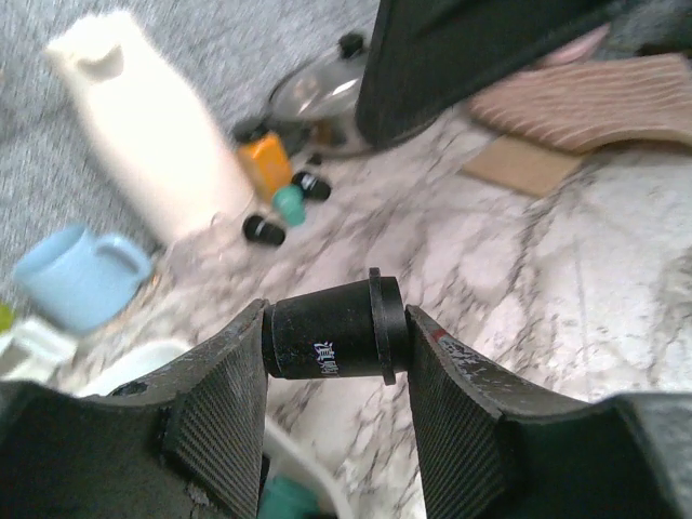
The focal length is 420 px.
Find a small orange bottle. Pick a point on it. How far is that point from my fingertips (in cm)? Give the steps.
Where the fingertips would meet: at (327, 312), depth ≈ 15.0 cm
Small orange bottle: at (263, 156), depth ≈ 48.6 cm
Forward = object depth - fingertip depth = 48.6 - 15.0 = 33.6 cm
Right of the fingertips ≈ -8.8 cm
Down from the fingertips ≈ -13.8 cm
Straight-line distance = √(forward² + right² + down²) = √(33.6² + (-8.8)² + (-13.8)²) = 37.4 cm
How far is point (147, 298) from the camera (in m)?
0.483
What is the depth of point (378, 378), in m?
0.316
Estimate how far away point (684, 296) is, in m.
0.288
